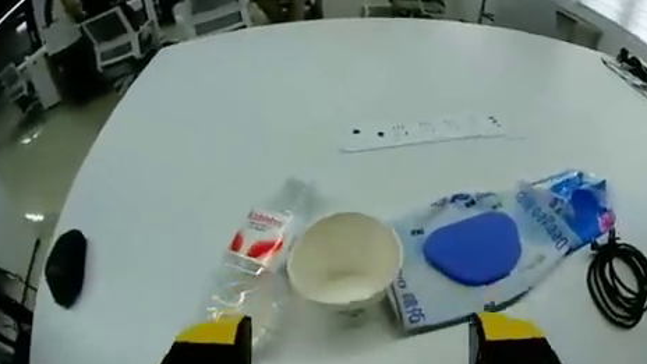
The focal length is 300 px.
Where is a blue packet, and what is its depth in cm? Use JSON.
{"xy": [571, 204], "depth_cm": 31.0}
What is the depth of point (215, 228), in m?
0.287
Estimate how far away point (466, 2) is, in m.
2.757
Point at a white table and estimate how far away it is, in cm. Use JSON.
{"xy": [322, 78], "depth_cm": 50.8}
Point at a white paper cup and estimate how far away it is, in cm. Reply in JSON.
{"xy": [345, 260], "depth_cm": 20.3}
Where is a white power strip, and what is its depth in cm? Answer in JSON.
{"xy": [427, 131], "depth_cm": 41.0}
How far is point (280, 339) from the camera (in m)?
0.217
